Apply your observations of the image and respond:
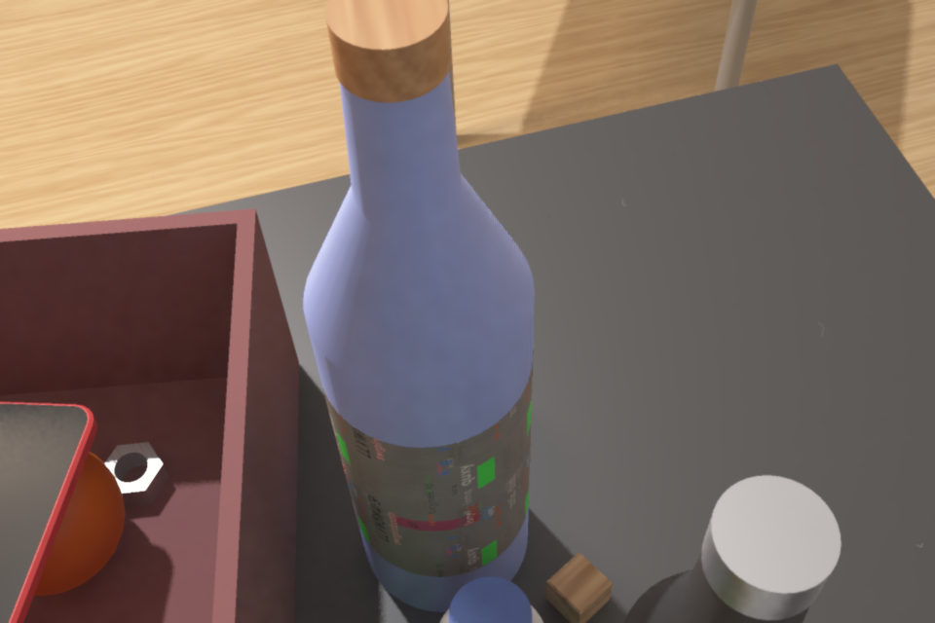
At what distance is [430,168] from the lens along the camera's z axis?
0.972 ft

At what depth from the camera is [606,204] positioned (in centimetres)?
62.8

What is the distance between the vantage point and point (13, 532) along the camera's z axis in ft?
1.407

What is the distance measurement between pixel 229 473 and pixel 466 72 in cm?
138.4

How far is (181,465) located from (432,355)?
245 mm

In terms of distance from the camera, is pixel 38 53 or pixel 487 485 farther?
pixel 38 53

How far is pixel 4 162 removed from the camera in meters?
1.629

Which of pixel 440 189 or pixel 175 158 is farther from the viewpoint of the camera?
pixel 175 158

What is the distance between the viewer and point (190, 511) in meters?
0.518

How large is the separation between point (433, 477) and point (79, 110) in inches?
58.03

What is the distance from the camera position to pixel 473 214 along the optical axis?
32.4cm

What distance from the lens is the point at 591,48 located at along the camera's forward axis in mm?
1735

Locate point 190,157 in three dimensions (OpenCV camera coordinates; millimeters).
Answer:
(-408, -227, 1622)

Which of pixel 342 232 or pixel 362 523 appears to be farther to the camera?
pixel 362 523

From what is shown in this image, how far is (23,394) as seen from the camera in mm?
560

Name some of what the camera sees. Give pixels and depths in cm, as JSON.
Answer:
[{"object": "bottle", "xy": [421, 320], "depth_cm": 32.7}, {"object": "cube", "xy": [579, 590], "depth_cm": 47.3}]

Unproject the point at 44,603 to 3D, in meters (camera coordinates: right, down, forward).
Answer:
(-0.190, 0.131, 0.494)

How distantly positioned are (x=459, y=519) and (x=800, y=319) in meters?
0.251
